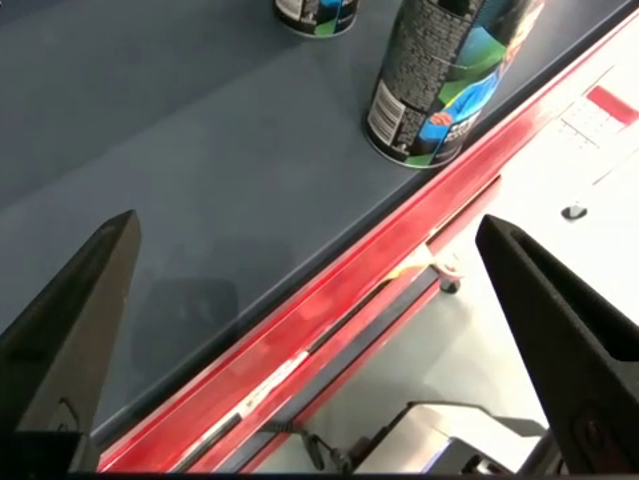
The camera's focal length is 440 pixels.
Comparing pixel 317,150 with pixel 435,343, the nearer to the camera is pixel 317,150.
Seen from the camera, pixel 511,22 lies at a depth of 0.21 meters.
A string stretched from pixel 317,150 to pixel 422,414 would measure 0.81 meters.
